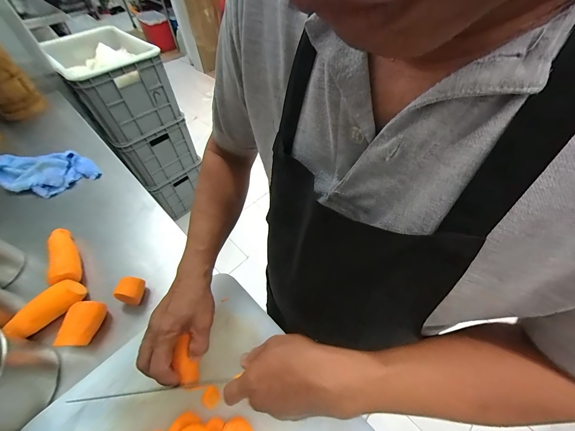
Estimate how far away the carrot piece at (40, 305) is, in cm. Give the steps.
Endpoints: (8, 335), (80, 283)
Physical span ≈ 14.6 cm
Apparent span = √((80 − 8)² + (335 − 283)²) = 89 px
Focal length ≈ 240 px
Depth = focal length × physical span ÷ apparent span = 240 × 14.6 ÷ 89 = 39.4 cm
